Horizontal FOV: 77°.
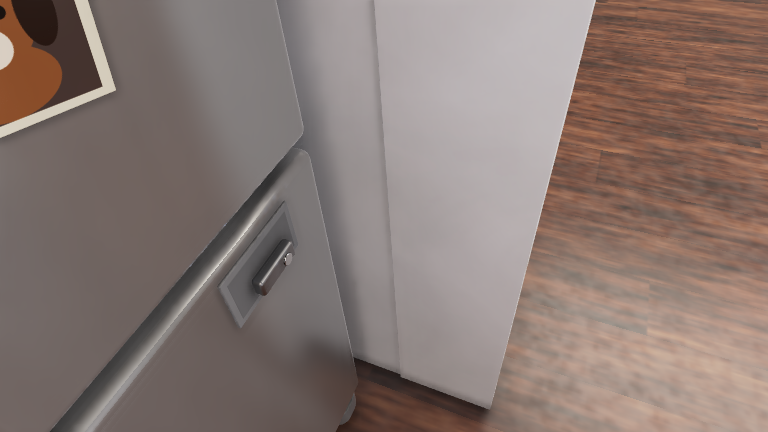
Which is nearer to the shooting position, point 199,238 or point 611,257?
point 199,238

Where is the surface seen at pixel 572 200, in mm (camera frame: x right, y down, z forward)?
(606, -50, 1544)

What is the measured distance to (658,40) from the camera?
2222 mm

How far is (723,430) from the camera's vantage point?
3.415 feet

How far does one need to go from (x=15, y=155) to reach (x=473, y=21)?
40.5cm

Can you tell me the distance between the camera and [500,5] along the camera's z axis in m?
0.468

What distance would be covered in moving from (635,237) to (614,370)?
45.6cm

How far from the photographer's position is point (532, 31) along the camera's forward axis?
18.65 inches

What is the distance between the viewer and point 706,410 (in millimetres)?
1072

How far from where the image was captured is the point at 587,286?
1.315 meters

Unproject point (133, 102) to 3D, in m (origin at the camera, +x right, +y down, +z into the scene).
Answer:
(-0.176, -0.080, 0.337)

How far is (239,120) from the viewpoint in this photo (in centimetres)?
45.1

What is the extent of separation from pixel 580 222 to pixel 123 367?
4.453 feet

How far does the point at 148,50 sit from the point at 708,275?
1.467 metres

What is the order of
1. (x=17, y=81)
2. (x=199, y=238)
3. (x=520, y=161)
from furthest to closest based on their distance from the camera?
(x=520, y=161) > (x=199, y=238) > (x=17, y=81)

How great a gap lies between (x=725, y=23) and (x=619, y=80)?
0.792 m

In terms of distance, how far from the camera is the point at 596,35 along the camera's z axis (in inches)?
90.08

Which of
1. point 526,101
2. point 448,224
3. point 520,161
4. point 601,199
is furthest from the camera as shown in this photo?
point 601,199

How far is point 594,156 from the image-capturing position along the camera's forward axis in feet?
5.531

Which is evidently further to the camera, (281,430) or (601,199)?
(601,199)

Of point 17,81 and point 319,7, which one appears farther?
point 319,7

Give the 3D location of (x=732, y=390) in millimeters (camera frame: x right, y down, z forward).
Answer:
(797, 399, 1099)

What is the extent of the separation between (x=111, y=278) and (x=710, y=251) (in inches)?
60.04
